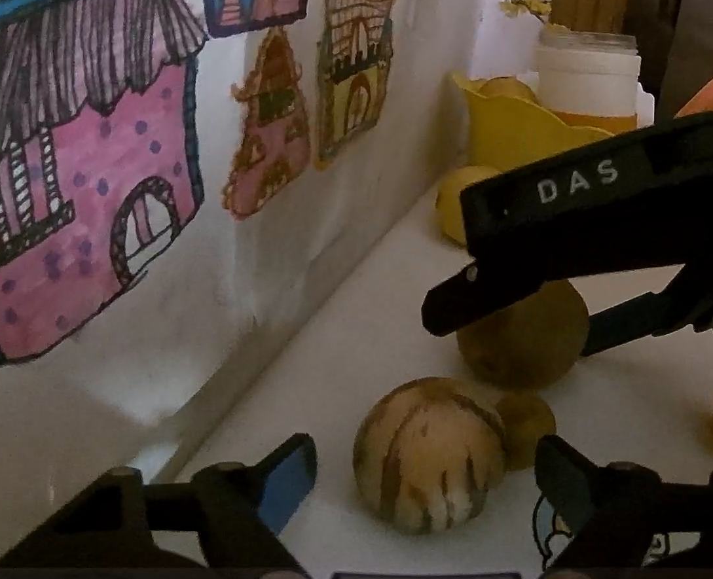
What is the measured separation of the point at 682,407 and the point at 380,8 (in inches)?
9.83

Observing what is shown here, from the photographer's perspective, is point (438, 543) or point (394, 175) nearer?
point (438, 543)

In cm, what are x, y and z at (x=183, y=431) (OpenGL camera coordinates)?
(-6.3, -4.9, -16.0)

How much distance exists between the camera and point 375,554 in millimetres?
137

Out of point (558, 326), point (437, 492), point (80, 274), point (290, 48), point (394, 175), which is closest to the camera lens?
point (80, 274)

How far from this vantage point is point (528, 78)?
355 mm

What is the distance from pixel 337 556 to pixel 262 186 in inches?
4.72

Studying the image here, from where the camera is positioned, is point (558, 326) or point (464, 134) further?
point (464, 134)

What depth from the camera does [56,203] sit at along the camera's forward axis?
0.288 feet

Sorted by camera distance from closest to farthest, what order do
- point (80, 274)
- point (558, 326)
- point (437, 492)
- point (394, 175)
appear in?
point (80, 274) < point (437, 492) < point (558, 326) < point (394, 175)

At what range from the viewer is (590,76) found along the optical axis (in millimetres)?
300

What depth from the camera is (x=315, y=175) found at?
19.2cm

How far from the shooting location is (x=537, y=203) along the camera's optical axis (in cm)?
11.0

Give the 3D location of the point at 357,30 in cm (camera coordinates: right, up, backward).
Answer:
(-0.3, 11.4, -19.3)

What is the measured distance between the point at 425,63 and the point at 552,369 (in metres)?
0.22

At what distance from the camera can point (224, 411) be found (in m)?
0.18

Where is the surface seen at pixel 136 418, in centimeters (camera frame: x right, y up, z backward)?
(-6.2, -3.4, -12.1)

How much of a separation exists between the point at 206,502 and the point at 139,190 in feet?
0.24

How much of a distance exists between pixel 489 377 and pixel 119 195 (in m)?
0.16

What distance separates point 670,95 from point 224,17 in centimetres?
69.1

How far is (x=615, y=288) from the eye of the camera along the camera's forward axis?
11.73 inches

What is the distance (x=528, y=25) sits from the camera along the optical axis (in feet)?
1.23

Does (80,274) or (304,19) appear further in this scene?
(304,19)
